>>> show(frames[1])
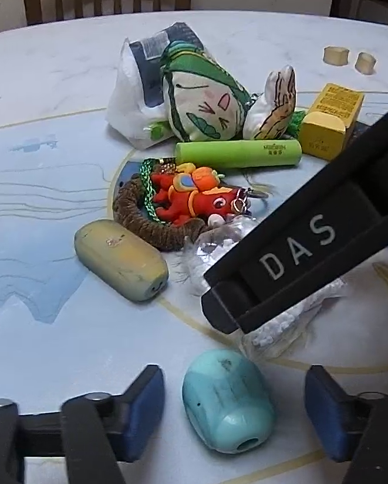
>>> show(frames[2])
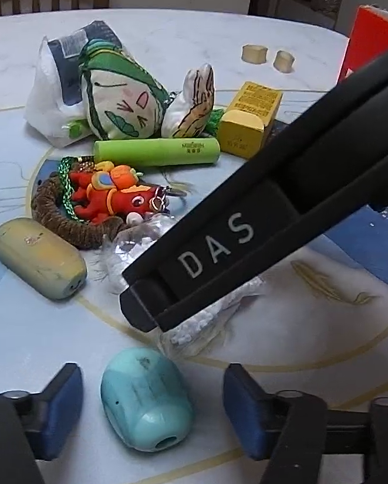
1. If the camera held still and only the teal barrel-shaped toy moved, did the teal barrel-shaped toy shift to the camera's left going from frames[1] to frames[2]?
yes
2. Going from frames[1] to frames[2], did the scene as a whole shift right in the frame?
no
